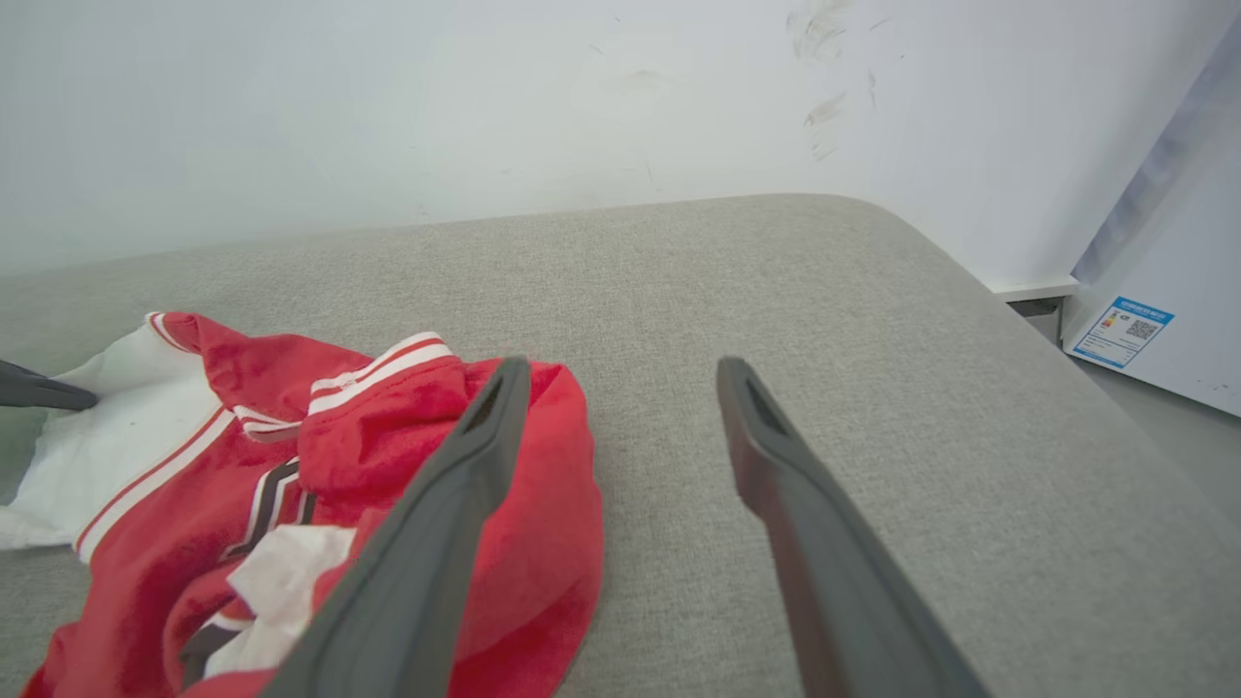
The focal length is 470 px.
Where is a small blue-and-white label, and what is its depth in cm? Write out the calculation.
Location: (1130, 321)
Edge pixels: (1102, 313), (1140, 349)
Apparent size = √((1140 − 1102)² + (349 − 313)²) = 52 px
Real size ≈ 7.9 cm
Depth = focal length × real size / apparent size = 470 × 7.9 / 52 = 71.4 cm
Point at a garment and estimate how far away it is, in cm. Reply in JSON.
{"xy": [238, 408], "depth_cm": 19.0}
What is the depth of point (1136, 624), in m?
0.166
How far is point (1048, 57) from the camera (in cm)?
53.1
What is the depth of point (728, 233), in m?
0.370
